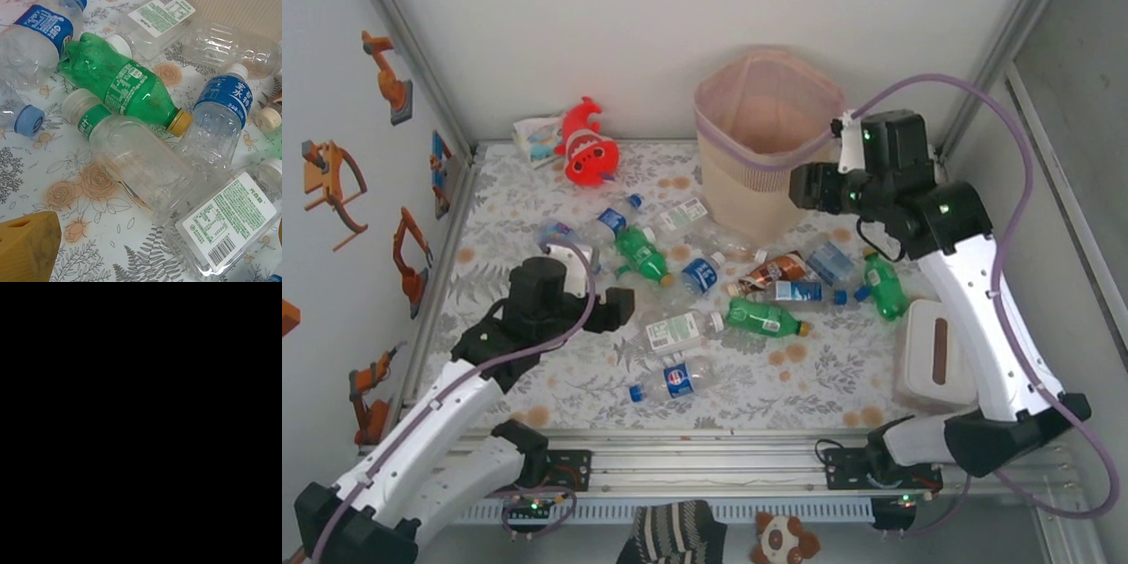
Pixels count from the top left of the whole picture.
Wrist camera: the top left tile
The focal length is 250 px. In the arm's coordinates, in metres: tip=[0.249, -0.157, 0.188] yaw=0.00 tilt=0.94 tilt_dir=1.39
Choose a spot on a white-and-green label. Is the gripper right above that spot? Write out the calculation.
White-and-green label: pixel (231, 221)
Spot straight below the gripper: (126, 244)
Error right in the picture ≈ 0.098 m
Error up in the picture ≈ 0.020 m
Picture right, in the arm's axes = (cos(yaw), sin(yaw)) = (cos(0.00), sin(0.00)) = (1.000, 0.000)
Picture up, in the arm's axes = (-sin(yaw), cos(yaw)) = (0.000, 1.000)
Move = error right × picture right + error up × picture up = 0.098 × (1.000, 0.000) + 0.020 × (0.000, 1.000) = (0.098, 0.020) m
Goal = tip + move = (0.249, -0.157) + (0.098, 0.020) = (0.347, -0.137) m
Length of the move = √(0.098² + 0.020²) = 0.100 m
Lined up (within 0.02 m)? 0.100 ≥ 0.02, so no
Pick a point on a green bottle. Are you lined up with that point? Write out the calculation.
Green bottle: pixel (123, 81)
Spot straight below the gripper: (126, 244)
Error right in the picture ≈ -0.019 m
Error up in the picture ≈ 0.154 m
Picture right, in the arm's axes = (cos(yaw), sin(yaw)) = (cos(0.00), sin(0.00)) = (1.000, 0.000)
Picture up, in the arm's axes = (-sin(yaw), cos(yaw)) = (0.000, 1.000)
Move = error right × picture right + error up × picture up = -0.019 × (1.000, 0.000) + 0.154 × (0.000, 1.000) = (-0.019, 0.154) m
Goal = tip + move = (0.249, -0.157) + (-0.019, 0.154) = (0.230, -0.003) m
Length of the move = √((-0.019)² + 0.154²) = 0.155 m
Lined up (within 0.02 m)? 0.155 ≥ 0.02, so no
